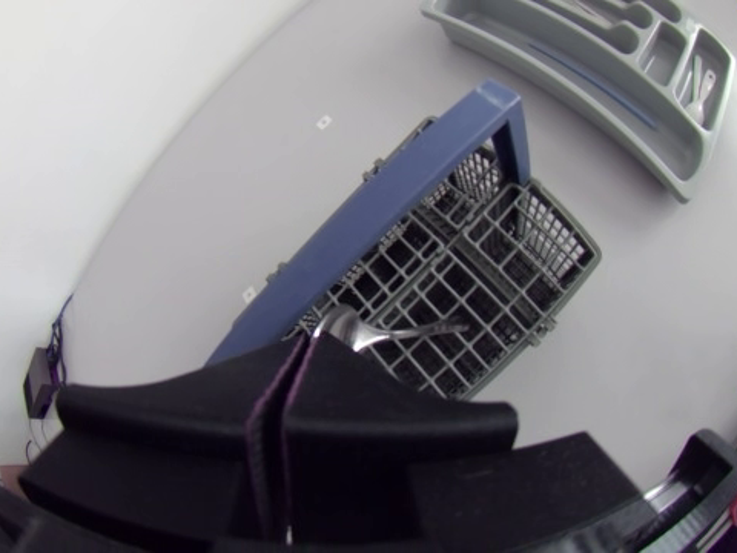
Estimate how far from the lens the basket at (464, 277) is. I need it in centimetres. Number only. 20
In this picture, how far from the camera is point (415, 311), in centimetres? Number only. 21
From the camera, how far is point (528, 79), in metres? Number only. 0.31
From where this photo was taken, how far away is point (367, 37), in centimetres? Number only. 41
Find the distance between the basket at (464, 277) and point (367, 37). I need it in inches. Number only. 16
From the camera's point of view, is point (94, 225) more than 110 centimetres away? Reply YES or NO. NO
